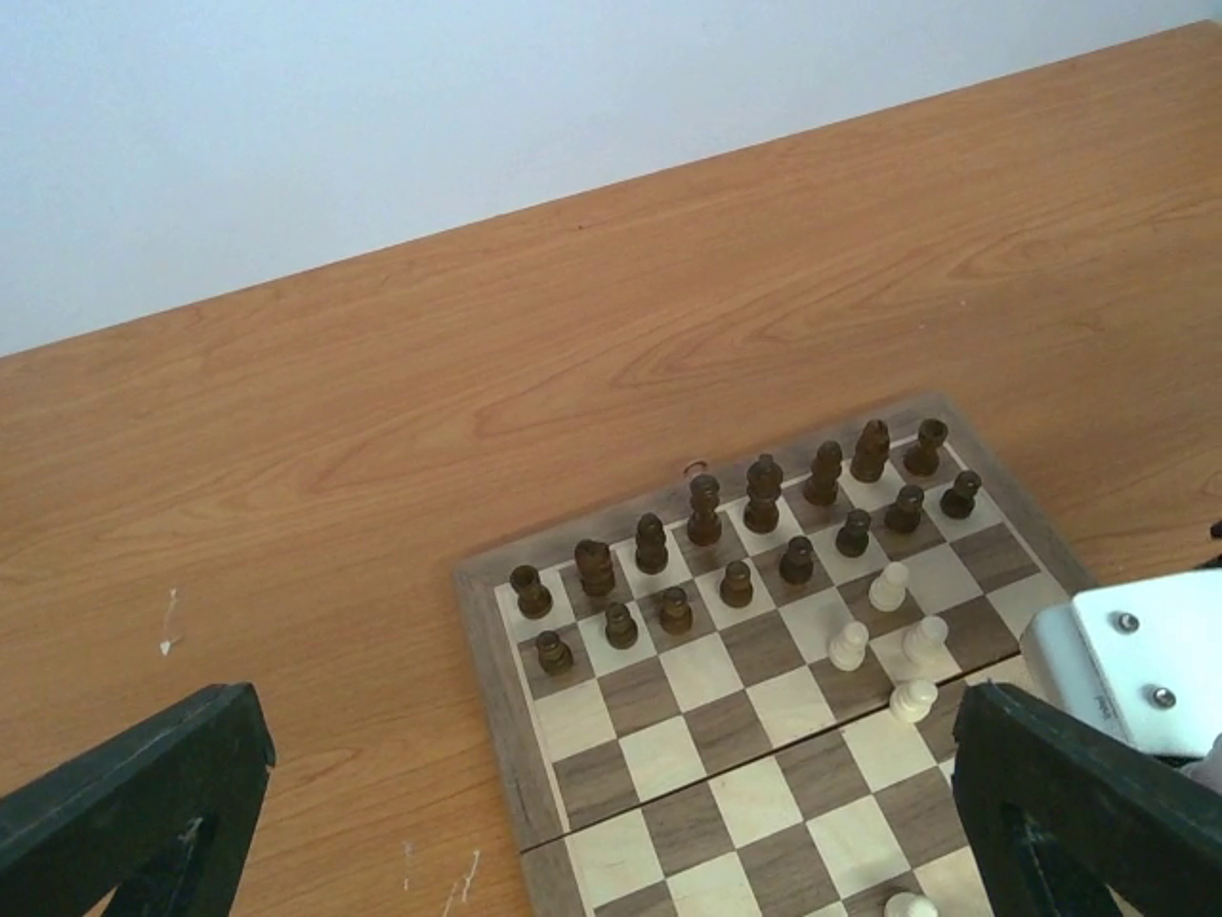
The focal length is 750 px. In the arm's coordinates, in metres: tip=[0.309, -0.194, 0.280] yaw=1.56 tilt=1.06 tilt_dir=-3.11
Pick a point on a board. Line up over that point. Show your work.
Board: at (734, 736)
Where the gripper would land: (665, 912)
Offset right in the picture ≈ 0.033 m
Offset up in the picture ≈ 0.064 m
Picture right, in the arm's axes = (cos(yaw), sin(yaw)) = (cos(1.56), sin(1.56)) = (0.011, 1.000)
Picture up, in the arm's axes = (-sin(yaw), cos(yaw)) = (-1.000, 0.011)
Move = offset right * picture right + offset up * picture up = 0.033 * (0.011, 1.000) + 0.064 * (-1.000, 0.011) = (-0.064, 0.034) m
New position = tip + move = (0.309, -0.194) + (-0.064, 0.034) = (0.245, -0.160) m
Distance to move = sqrt((-0.064)^2 + 0.034^2) = 0.072 m
Lined up already (within 0.02 m)? 0.072 >= 0.02, so no
